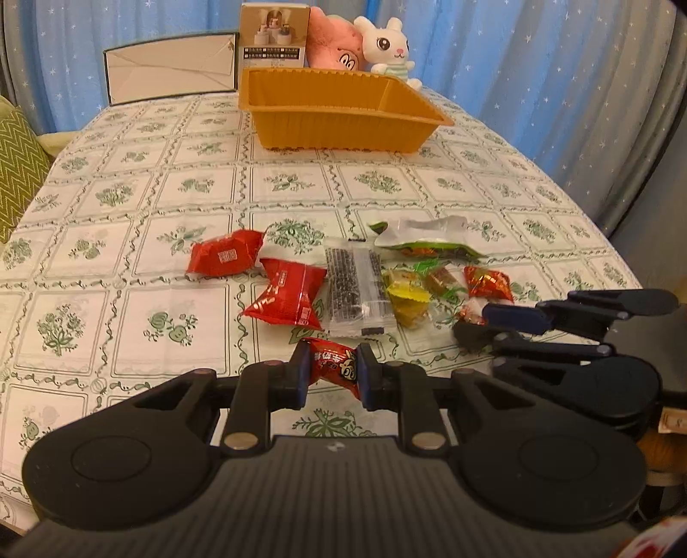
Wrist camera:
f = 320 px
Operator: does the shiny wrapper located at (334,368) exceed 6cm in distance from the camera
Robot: Yep.
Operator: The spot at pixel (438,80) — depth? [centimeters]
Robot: 81.3cm.
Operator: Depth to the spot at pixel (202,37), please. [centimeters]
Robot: 43.7cm.
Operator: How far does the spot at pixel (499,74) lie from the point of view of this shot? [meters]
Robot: 0.765m.
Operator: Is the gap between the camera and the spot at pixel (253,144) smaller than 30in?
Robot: Yep.
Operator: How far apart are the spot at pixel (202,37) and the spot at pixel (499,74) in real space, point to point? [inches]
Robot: 33.2in.
